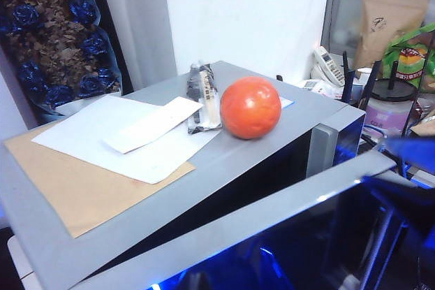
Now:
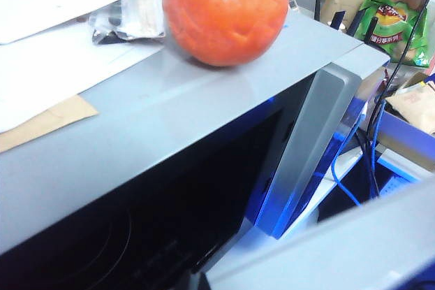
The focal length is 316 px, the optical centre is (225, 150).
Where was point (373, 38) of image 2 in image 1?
[401, 76]
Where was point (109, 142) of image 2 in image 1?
[202, 180]
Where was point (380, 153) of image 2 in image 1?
[412, 174]
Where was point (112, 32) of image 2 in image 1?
[196, 127]
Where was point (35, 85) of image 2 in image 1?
[169, 159]
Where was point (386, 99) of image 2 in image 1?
[411, 128]
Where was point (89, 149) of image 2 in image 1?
[194, 184]
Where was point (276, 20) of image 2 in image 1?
[274, 116]
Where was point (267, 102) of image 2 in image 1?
[278, 152]
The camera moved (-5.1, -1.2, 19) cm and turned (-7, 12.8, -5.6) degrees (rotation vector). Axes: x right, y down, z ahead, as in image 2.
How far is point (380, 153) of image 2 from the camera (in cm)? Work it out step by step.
In image 1: (412, 174)
Lens distortion: small
With the camera's turn undone = (412, 174) rotated by (7, -12.8, 5.6) degrees = (325, 148)
Disparity in x = 325 - 380 = -55 px
Pixels from centre = 325 - 225 = 100 px
Depth = (focal length × move right - pixels from centre × move ahead) / disparity = (316 × (-5.1) - 100 × 19) / (-55) = (-1611.6 - 1900) / (-55) = -3511.6 / (-55) = 63.8 cm
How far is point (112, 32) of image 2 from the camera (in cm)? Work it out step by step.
In image 1: (196, 127)
Lens distortion: small
With the camera's turn undone = (196, 127) rotated by (7, -12.8, 5.6) degrees = (125, 79)
Disparity in y = 79 - 32 = 47 px
Pixels from centre = 79 - 150 = -71 px
Depth = (focal length × move down - pixels from centre × move ahead) / disparity = (316 × (-1.2) - (-71) × 19) / 47 = (-379.2 - (-1349)) / 47 = 969.8 / 47 = 20.6 cm
